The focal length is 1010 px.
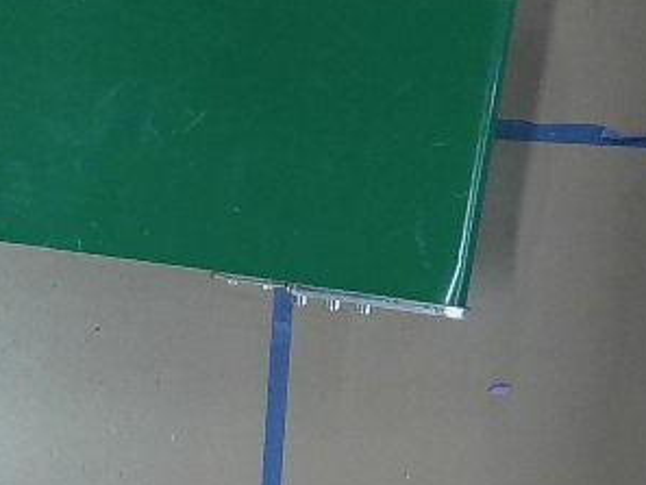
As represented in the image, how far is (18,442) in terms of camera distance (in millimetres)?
498

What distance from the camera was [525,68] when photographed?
51.1 centimetres

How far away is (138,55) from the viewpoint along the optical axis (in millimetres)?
427

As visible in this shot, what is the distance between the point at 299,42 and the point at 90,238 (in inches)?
4.78

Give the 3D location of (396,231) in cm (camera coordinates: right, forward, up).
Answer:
(3.2, 43.7, 0.4)

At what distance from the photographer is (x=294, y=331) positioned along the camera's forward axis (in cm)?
50.8

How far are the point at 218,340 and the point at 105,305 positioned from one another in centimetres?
5.9

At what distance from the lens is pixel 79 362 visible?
0.499 metres

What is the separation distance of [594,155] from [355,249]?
154 mm

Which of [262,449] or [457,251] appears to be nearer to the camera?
[457,251]

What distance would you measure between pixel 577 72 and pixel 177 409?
0.860 ft

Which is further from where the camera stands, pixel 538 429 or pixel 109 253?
pixel 538 429

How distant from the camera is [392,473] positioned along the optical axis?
1.694 ft

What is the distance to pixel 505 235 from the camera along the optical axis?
0.515 meters

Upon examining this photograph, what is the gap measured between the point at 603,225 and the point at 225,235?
20.4 cm

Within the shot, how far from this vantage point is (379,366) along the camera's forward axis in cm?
51.3

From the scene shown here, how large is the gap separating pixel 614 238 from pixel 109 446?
278 mm

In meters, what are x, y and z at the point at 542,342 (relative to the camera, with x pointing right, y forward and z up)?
(0.112, 0.520, -0.052)

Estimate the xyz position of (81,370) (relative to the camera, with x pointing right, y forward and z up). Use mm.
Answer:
(-122, 499, -65)

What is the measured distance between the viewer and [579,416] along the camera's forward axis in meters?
0.523
